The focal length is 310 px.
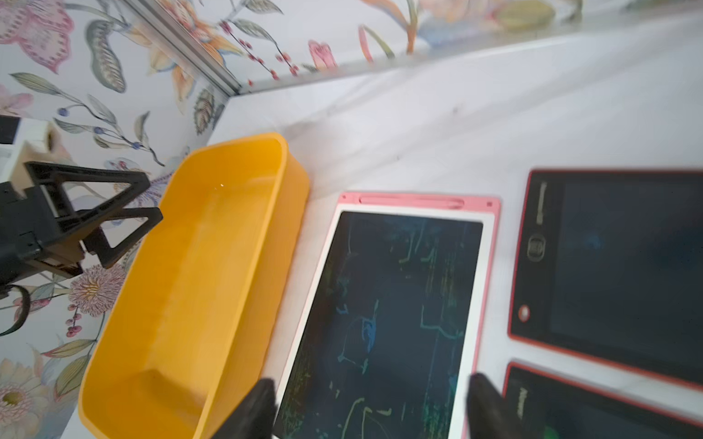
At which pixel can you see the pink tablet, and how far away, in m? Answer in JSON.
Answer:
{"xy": [388, 319], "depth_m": 0.286}

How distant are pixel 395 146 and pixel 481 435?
319mm

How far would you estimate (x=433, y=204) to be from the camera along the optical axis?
312mm

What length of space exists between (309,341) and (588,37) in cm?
40.5

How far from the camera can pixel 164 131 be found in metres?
0.620

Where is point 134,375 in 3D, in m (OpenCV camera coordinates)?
(-0.298, 0.202, 0.433)

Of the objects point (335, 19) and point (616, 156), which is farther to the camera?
point (335, 19)

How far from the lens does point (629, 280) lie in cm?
20.6

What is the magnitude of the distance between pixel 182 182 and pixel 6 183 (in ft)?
0.765

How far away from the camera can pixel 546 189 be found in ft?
0.850

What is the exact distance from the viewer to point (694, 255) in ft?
0.635

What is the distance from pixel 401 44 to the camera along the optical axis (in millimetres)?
453

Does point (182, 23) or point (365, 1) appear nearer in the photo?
point (365, 1)

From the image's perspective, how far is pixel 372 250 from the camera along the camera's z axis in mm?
325

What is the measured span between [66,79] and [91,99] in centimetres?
3.6

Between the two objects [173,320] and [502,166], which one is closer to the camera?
[502,166]

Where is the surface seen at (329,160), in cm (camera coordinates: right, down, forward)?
(-2.9, -7.6, 42.7)

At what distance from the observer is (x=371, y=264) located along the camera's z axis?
0.319 metres
